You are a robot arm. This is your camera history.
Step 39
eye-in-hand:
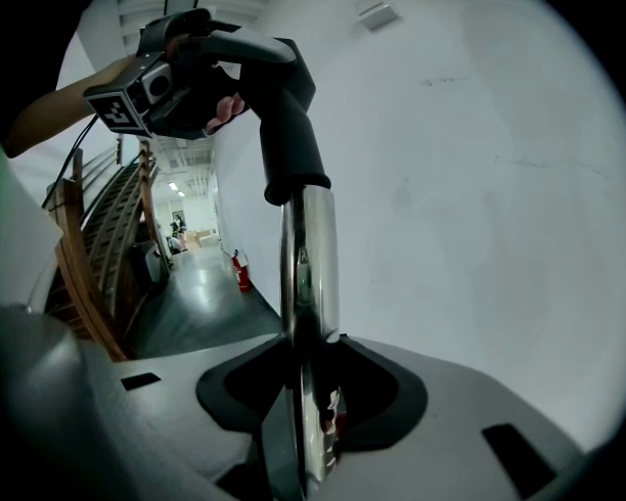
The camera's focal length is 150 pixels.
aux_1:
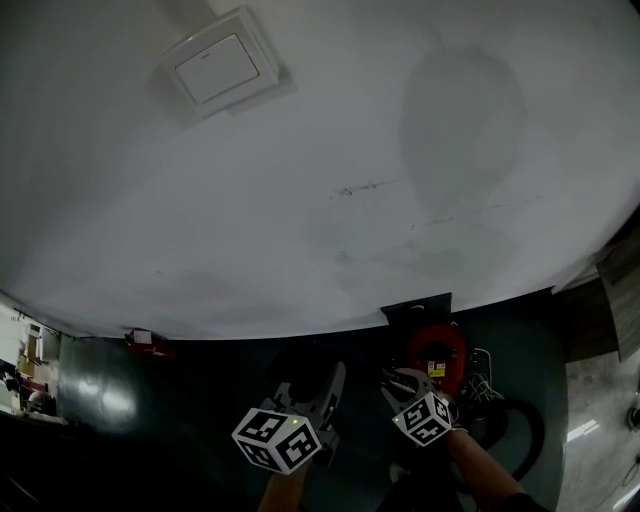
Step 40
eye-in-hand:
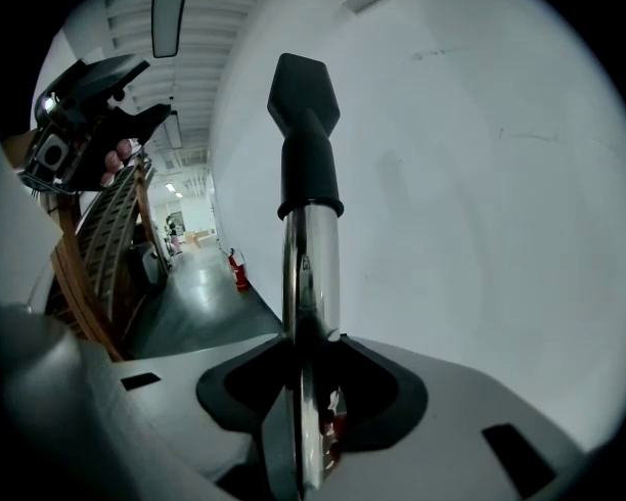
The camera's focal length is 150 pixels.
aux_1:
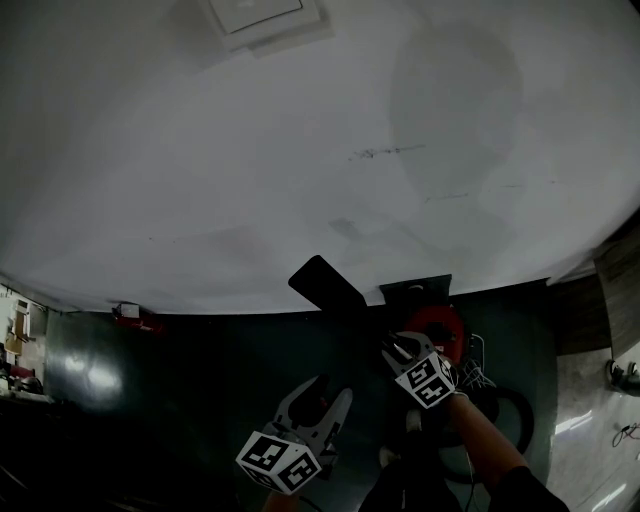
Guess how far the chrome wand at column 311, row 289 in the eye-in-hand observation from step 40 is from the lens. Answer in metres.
0.09 m.
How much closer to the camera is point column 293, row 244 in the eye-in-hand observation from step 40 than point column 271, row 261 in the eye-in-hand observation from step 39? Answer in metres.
0.86 m.
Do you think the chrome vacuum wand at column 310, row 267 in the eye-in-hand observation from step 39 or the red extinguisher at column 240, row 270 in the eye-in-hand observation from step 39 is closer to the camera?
The chrome vacuum wand.
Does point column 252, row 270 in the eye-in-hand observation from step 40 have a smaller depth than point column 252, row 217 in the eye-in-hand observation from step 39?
No.
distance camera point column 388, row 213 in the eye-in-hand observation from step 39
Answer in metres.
0.30 m.
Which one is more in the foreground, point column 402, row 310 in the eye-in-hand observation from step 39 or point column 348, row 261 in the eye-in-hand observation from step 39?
Point column 402, row 310 in the eye-in-hand observation from step 39.
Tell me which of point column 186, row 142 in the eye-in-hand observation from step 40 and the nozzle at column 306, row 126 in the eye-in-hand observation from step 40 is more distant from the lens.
Point column 186, row 142 in the eye-in-hand observation from step 40.
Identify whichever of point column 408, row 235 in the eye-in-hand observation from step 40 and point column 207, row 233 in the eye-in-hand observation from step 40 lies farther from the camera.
Point column 207, row 233 in the eye-in-hand observation from step 40.
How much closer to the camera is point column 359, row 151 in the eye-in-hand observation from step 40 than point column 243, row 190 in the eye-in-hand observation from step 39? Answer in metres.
0.86 m.
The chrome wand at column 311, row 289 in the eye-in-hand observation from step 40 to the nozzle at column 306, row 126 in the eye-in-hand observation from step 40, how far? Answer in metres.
0.13 m.
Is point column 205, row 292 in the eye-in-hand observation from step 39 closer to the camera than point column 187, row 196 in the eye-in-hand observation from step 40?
Yes.
